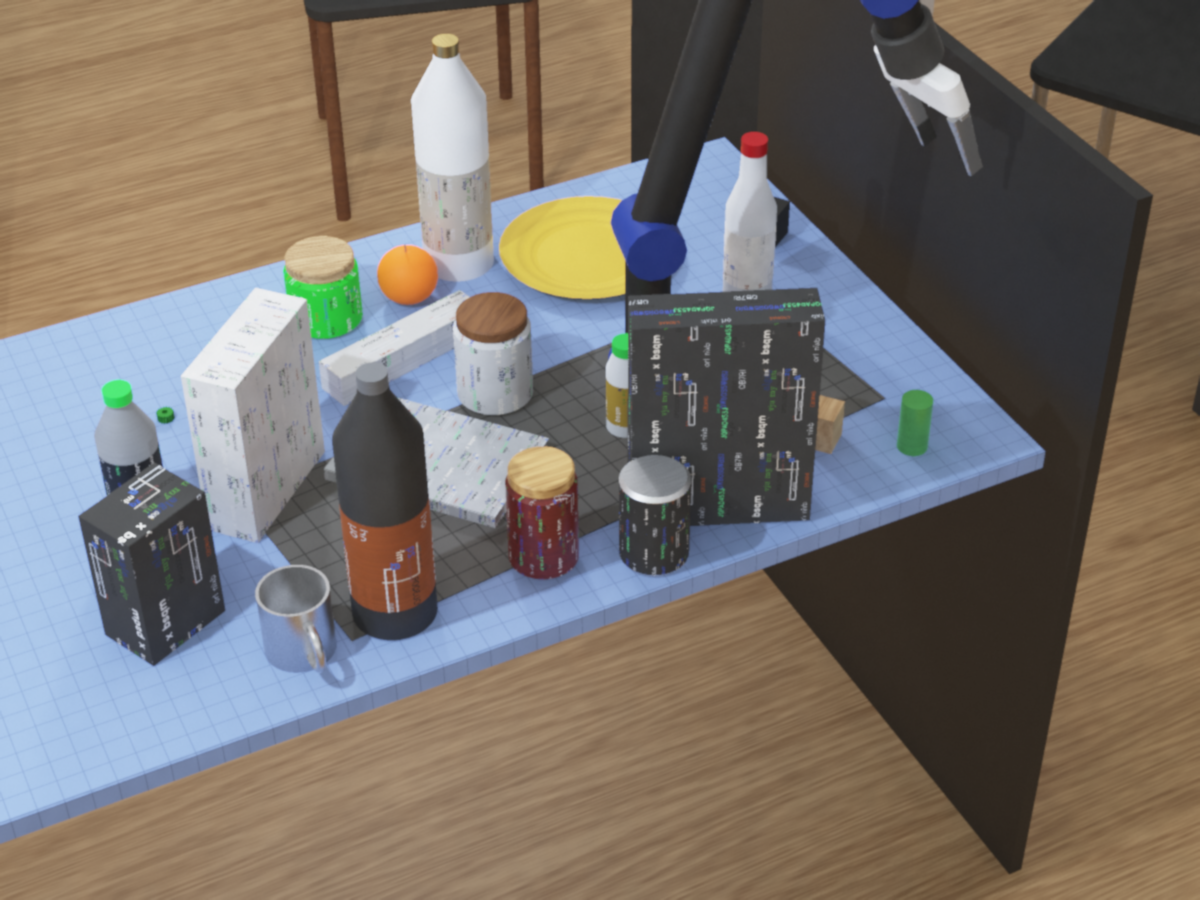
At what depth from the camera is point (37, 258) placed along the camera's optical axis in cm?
397.9

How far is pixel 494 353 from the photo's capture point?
2330mm

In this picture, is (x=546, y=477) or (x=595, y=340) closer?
(x=546, y=477)

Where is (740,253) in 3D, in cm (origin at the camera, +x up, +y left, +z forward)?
(23.2, -16.6, 247.8)

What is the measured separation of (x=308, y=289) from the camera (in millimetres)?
2457

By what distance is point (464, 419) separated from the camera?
7.763 ft

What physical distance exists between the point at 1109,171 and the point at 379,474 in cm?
82.9

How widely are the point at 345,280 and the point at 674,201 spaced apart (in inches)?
17.16

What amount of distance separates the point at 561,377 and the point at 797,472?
14.28 inches

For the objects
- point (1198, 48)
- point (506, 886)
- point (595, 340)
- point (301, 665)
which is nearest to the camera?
point (301, 665)

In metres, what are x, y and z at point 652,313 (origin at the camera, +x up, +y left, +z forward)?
(0.136, -0.052, 2.092)

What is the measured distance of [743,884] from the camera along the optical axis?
285.1cm

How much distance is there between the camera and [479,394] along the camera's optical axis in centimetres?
237.1

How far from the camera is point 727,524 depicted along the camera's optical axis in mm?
2256

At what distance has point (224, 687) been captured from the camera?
208.0 cm

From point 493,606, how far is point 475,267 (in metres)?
0.58

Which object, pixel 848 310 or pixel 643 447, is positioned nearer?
pixel 643 447
